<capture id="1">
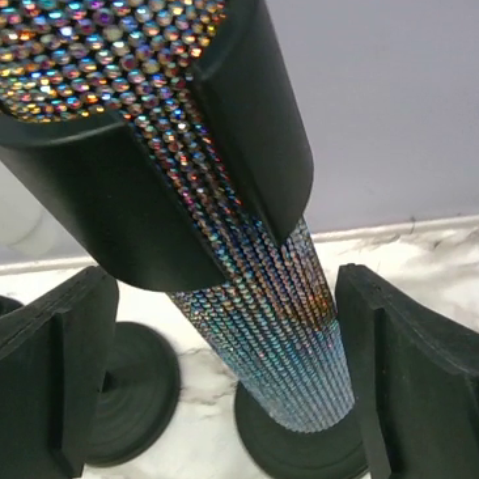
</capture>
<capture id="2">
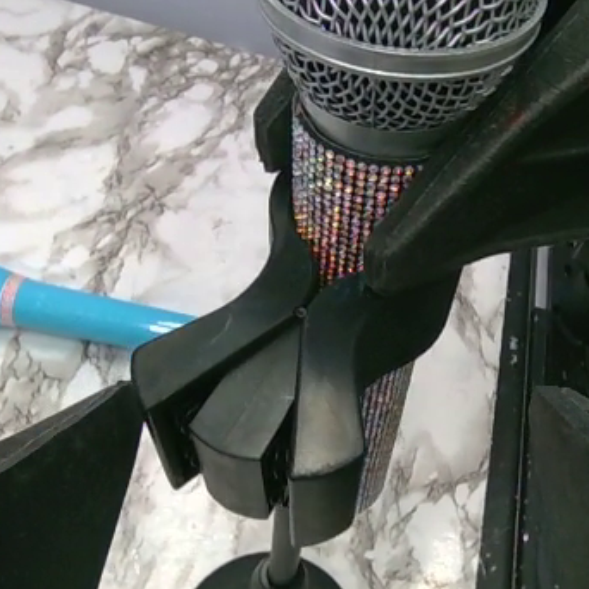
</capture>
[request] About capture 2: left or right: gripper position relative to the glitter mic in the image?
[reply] left
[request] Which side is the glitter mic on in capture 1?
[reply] left
